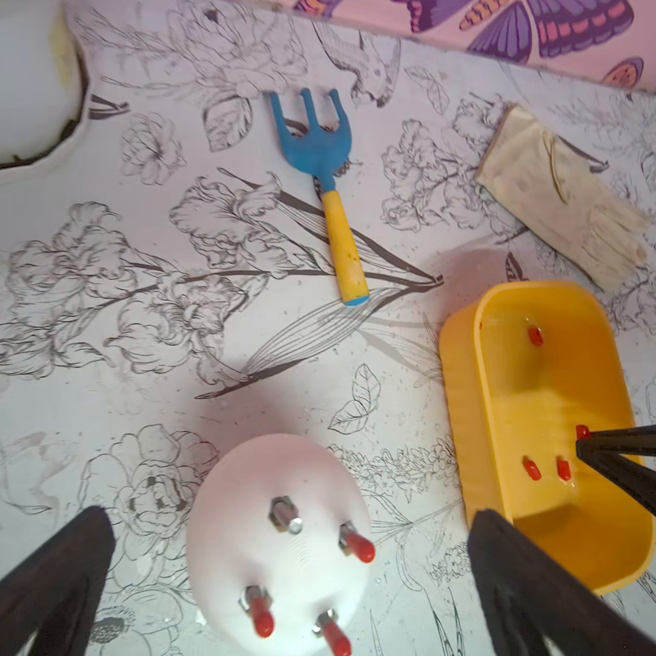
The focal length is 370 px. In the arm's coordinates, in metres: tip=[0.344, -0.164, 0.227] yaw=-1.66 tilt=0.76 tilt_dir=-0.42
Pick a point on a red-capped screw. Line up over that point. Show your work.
Red-capped screw: at (355, 543)
Spot straight below the gripper: (225, 465)
Error right in the image ≈ 0.060 m
Error up in the image ≈ -0.031 m
Image right, in the arm's axes = (cos(yaw), sin(yaw)) = (cos(-1.66), sin(-1.66)) = (-0.089, -0.996)
Image up, in the arm's axes = (-sin(yaw), cos(yaw)) = (0.996, -0.089)
Move = error right * image right + error up * image up = 0.060 * (-0.089, -0.996) + (-0.031) * (0.996, -0.089) = (-0.036, -0.057) m
New position = tip + move = (0.344, -0.164) + (-0.036, -0.057) = (0.308, -0.221) m
Distance to move = sqrt((-0.036)^2 + (-0.057)^2) = 0.067 m
Lined up to begin with (within 0.02 m)? 0.067 >= 0.02, so no
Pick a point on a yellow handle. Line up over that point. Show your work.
Yellow handle: at (340, 238)
Spot straight below the gripper: (225, 465)
Error right in the image ≈ 0.103 m
Error up in the image ≈ 0.179 m
Image right, in the arm's axes = (cos(yaw), sin(yaw)) = (cos(-1.66), sin(-1.66)) = (-0.089, -0.996)
Image up, in the arm's axes = (-sin(yaw), cos(yaw)) = (0.996, -0.089)
Move = error right * image right + error up * image up = 0.103 * (-0.089, -0.996) + 0.179 * (0.996, -0.089) = (0.169, -0.119) m
New position = tip + move = (0.344, -0.164) + (0.169, -0.119) = (0.513, -0.283) m
Distance to move = sqrt(0.169^2 + (-0.119)^2) = 0.207 m
Lined up to begin with (within 0.02 m)? 0.207 >= 0.02, so no
